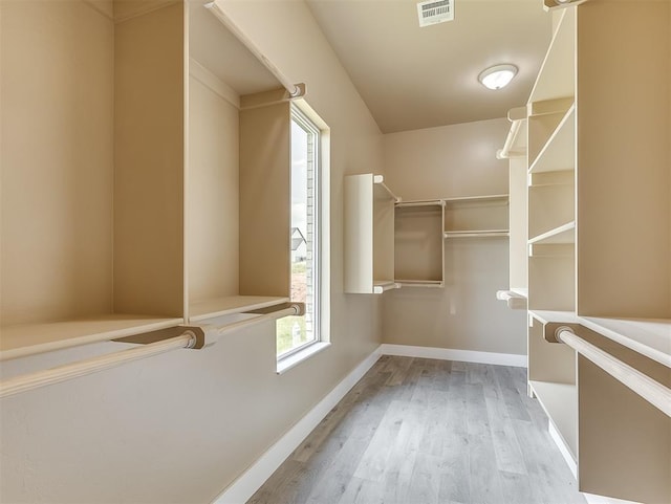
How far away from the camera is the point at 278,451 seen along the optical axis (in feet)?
6.02

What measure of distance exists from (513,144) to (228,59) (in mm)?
2096

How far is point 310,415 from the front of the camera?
222 centimetres

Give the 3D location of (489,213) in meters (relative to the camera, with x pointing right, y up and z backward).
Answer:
(1.71, 0.43, -3.85)

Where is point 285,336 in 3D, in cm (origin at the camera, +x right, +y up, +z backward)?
(-31, -53, -213)

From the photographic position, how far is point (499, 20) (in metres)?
2.32

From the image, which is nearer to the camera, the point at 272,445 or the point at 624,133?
the point at 624,133

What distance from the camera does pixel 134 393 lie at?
1.04 metres

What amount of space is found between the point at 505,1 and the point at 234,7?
172cm

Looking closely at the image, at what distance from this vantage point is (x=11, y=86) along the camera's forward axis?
2.41ft

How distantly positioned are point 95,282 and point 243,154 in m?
0.76

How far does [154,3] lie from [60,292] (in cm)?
77

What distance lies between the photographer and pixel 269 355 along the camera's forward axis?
1.79 metres

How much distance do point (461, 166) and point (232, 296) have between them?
343 cm

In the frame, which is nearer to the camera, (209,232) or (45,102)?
(45,102)

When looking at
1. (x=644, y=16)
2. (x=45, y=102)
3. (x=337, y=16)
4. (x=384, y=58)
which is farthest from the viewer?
(x=384, y=58)

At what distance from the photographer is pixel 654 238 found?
1045mm

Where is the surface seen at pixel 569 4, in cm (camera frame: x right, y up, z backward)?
(75, 79, -110)

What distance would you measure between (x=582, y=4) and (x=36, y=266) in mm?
1706

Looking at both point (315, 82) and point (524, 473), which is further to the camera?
point (315, 82)

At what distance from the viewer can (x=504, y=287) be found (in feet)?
12.6

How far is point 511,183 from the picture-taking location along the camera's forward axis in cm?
260

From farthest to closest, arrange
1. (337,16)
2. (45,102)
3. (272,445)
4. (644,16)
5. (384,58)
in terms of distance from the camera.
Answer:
(384,58) → (337,16) → (272,445) → (644,16) → (45,102)
